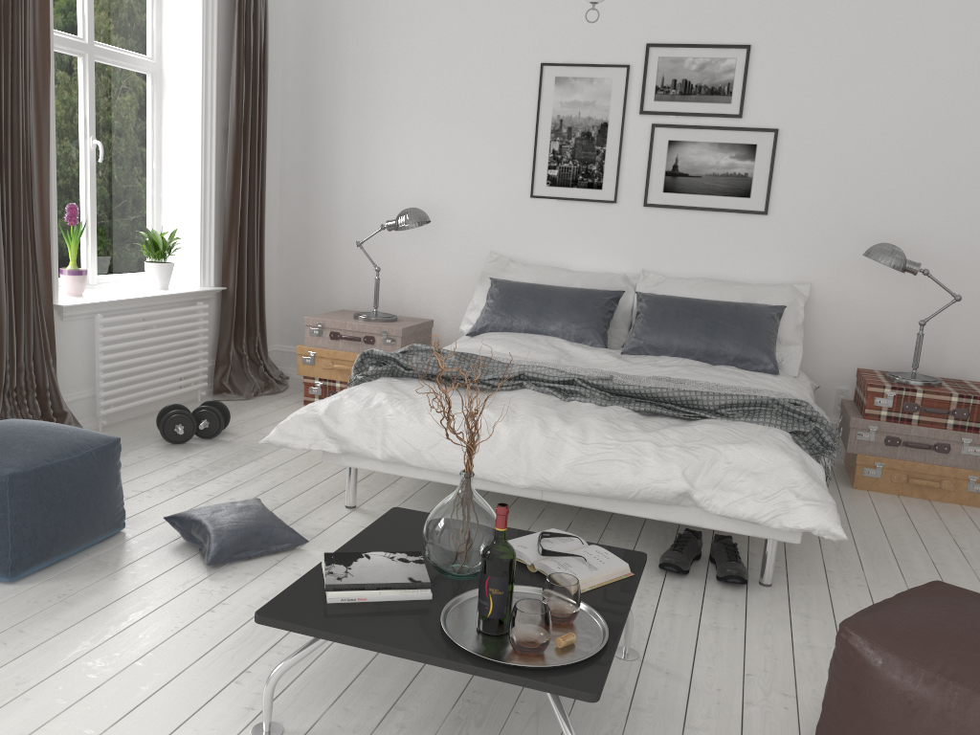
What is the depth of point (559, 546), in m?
2.359
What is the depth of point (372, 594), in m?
2.156
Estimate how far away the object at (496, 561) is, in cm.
195.4
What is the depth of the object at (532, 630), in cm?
188.2
